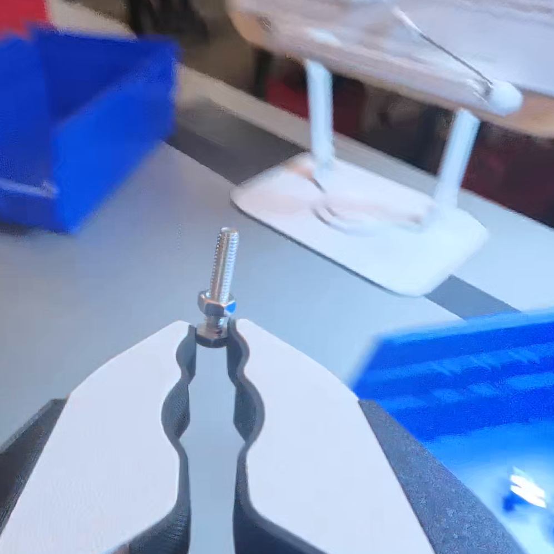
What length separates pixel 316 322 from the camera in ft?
1.240

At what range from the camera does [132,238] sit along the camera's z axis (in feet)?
1.444

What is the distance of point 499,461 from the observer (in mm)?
293

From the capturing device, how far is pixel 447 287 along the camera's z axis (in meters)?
0.432

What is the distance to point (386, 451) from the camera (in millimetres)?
82

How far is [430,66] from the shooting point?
13.88 inches

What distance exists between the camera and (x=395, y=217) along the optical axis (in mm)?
501

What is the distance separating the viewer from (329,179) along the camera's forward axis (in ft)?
1.821
